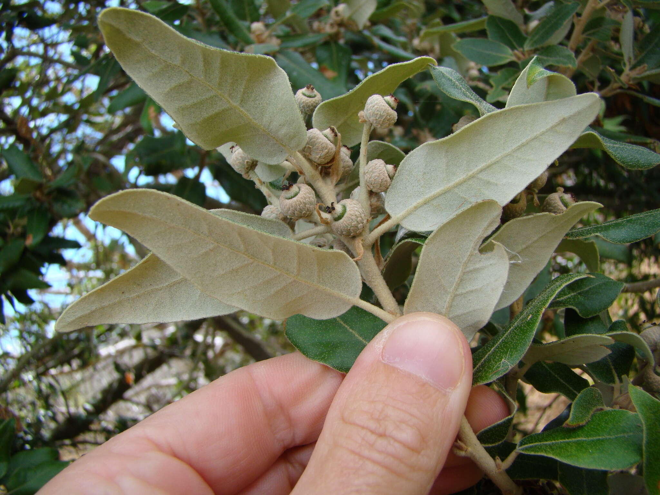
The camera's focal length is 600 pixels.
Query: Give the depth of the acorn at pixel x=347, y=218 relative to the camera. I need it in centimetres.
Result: 13.2
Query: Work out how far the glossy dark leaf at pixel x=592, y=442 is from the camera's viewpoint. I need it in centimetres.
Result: 12.2
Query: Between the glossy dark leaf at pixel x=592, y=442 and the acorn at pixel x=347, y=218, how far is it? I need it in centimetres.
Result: 6.9
